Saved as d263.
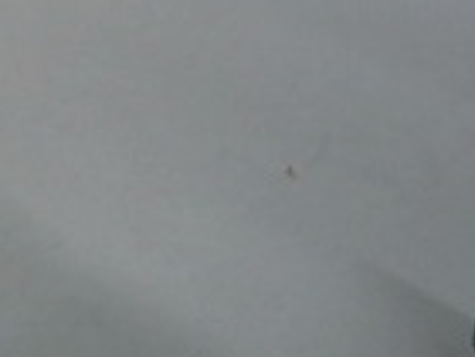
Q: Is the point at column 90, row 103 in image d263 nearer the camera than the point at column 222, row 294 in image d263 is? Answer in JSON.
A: {"answer": false}
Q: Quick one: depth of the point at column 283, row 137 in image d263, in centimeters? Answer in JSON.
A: {"answer_cm": 13.4}
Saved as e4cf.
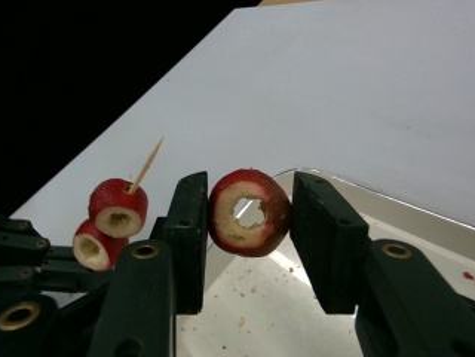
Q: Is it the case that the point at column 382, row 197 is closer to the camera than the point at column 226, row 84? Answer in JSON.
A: {"answer": true}
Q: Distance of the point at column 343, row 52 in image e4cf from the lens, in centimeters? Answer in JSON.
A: {"answer_cm": 32.0}
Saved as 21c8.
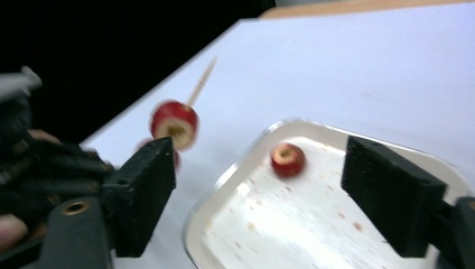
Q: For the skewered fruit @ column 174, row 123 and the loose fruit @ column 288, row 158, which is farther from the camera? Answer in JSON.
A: {"answer": "loose fruit"}
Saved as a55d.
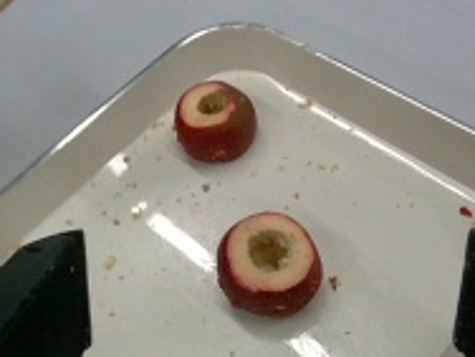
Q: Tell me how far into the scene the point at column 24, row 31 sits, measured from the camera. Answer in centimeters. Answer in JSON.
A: {"answer_cm": 27.7}
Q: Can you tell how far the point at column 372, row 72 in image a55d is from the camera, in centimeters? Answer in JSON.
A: {"answer_cm": 21.7}
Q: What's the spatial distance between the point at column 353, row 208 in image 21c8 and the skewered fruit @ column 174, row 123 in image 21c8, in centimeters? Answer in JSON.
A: {"answer_cm": 13.3}
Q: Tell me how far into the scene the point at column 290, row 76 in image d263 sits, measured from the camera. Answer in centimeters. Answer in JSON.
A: {"answer_cm": 14.1}
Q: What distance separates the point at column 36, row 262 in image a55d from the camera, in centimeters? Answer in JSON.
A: {"answer_cm": 8.4}
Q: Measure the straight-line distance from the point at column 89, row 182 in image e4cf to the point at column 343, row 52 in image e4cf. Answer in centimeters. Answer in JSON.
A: {"answer_cm": 32.3}
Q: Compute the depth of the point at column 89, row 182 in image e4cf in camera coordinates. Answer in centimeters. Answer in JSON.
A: {"answer_cm": 39.1}
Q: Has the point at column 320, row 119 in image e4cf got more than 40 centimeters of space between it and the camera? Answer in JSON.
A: {"answer": false}
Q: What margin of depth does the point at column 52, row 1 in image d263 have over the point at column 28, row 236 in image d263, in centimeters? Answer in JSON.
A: {"answer_cm": 3.0}
